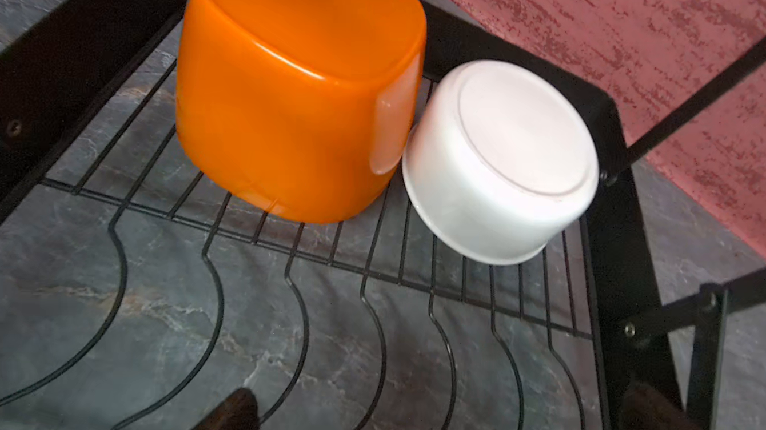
With respect to the orange bowl seen at <303, 38>, the white bowl seen at <501, 162> is positioned to the right in the frame.
The vertical direction in the picture that takes the white bowl seen at <501, 162> to the orange bowl seen at <303, 38> is up.
